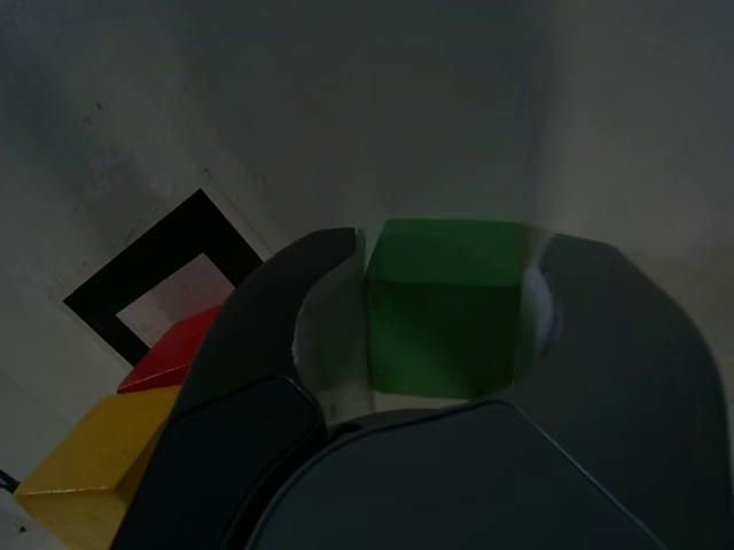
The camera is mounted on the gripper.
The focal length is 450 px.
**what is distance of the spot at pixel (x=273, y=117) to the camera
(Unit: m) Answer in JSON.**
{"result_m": 0.138}

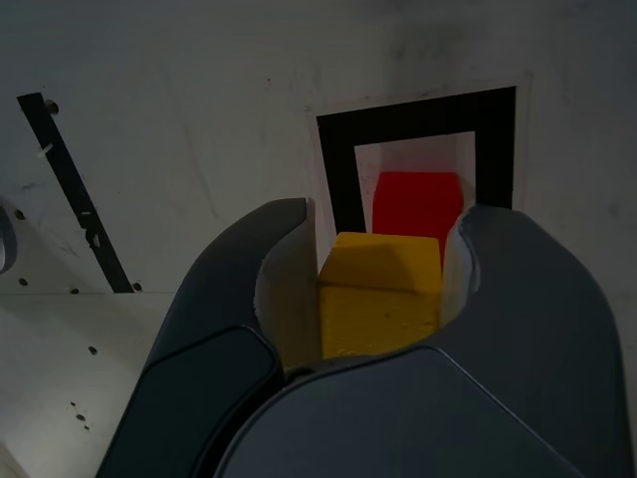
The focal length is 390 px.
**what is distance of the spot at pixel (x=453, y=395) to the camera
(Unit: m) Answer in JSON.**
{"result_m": 0.057}

